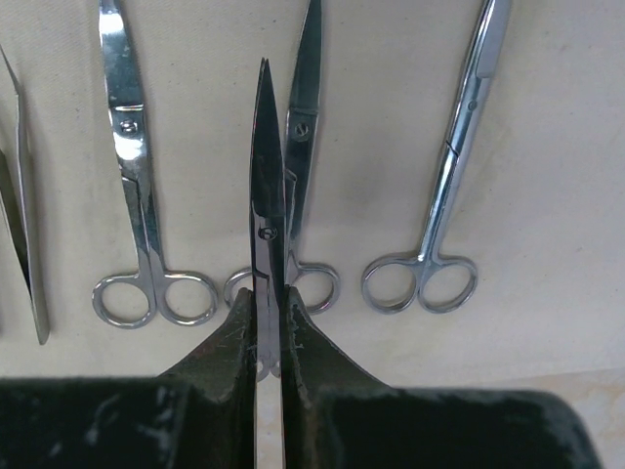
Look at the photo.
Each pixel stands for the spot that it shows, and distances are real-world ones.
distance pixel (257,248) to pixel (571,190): 150 millimetres
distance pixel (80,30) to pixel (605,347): 317 millimetres
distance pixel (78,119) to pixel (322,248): 104 millimetres
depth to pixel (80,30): 120 millimetres
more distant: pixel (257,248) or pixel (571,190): pixel (571,190)
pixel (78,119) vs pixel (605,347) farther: pixel (605,347)
